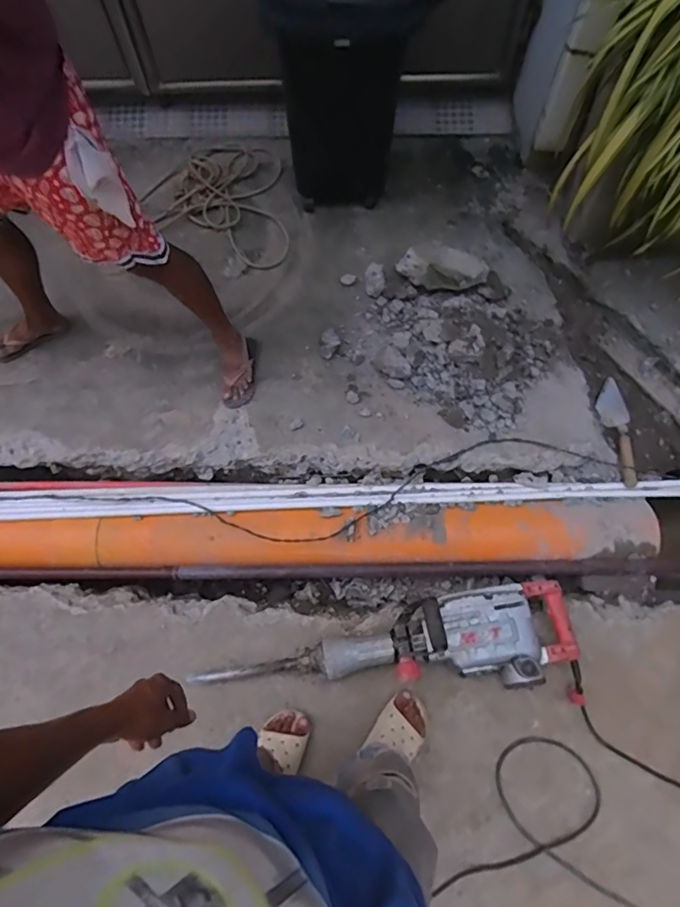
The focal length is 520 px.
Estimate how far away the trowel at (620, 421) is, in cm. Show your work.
Edges: (601, 388), (637, 482)
True size ~ 29.5 cm
Size in the image = sqrt((637 - 601)**2 + (482 - 388)**2) = 101 px
Depth = focal length * true size / size in the image = 520 * 29.5 / 101 = 151.9 cm
